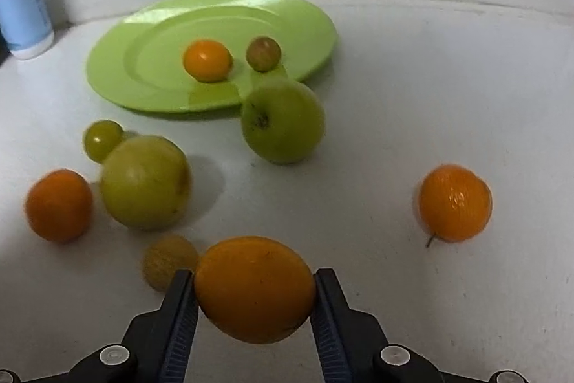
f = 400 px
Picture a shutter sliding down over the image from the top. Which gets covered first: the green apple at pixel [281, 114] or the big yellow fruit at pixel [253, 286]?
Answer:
The green apple
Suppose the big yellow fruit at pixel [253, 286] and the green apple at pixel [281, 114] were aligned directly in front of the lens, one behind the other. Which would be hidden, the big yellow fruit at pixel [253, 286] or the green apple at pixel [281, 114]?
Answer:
The green apple
